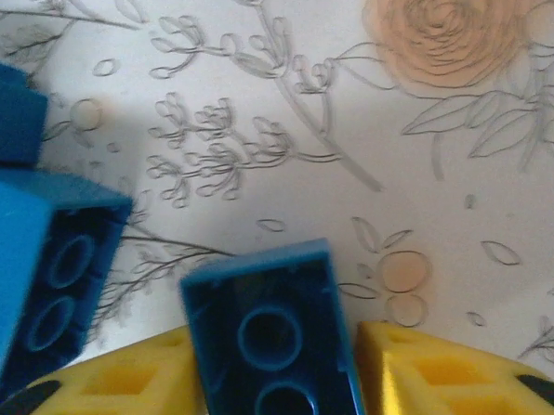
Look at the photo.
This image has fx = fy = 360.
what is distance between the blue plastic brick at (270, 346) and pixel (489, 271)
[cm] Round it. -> 6 centimetres
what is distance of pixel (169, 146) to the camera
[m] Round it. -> 0.10 metres
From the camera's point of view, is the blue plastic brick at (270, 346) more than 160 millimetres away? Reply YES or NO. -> NO
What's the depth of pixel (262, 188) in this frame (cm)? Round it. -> 9 centimetres
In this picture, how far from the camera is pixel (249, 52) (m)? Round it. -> 0.09 metres
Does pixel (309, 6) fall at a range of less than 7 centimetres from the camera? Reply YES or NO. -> NO
